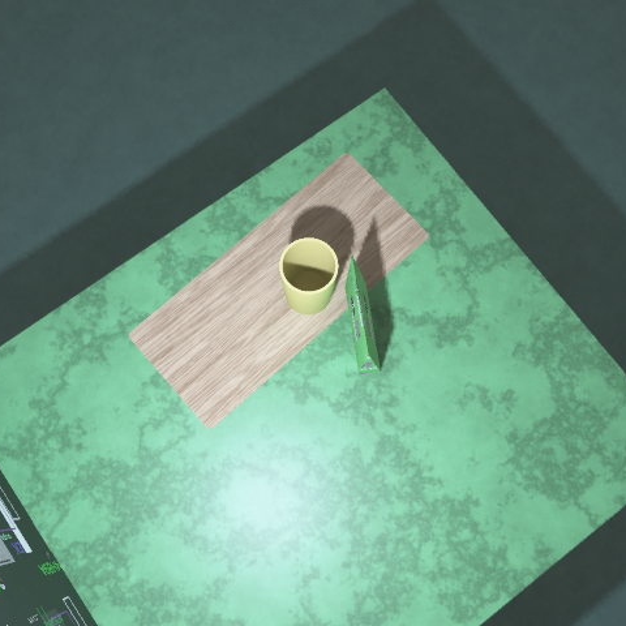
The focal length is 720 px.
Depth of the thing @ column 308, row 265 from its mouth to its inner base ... 5.7 inches
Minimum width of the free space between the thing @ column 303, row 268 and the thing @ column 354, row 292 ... 0.7 inches
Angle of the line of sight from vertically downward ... 13°
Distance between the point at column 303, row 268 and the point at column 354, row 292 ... 5.8 inches
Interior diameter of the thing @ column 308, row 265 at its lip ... 3.1 inches
